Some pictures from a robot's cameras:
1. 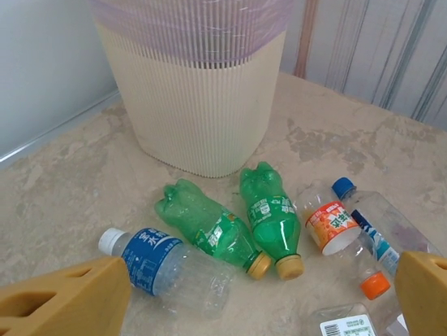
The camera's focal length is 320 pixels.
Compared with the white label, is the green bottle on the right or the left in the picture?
left
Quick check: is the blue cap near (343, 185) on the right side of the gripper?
yes
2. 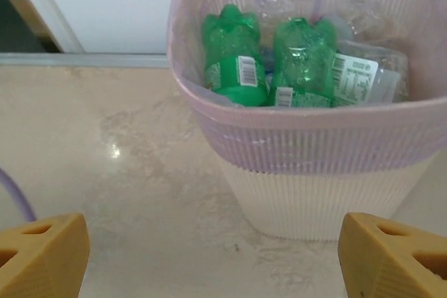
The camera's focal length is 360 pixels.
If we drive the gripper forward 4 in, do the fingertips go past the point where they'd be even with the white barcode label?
no
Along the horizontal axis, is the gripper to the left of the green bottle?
yes
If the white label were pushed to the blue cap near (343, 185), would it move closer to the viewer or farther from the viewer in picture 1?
farther
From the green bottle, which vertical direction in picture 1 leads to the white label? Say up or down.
down
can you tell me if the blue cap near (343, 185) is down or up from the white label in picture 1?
up
